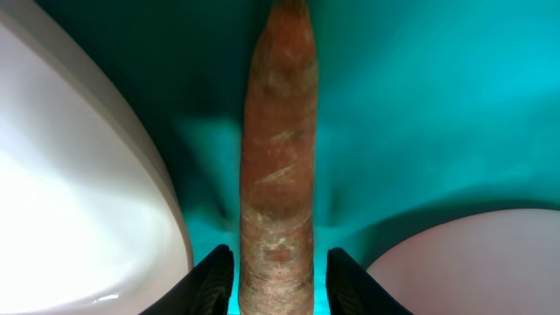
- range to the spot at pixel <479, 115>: 75 mm.
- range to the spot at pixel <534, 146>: 82 mm.
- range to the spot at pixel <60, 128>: 66 mm.
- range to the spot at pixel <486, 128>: 77 mm.
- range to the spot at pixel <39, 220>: 85 mm.
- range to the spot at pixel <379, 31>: 60 mm.
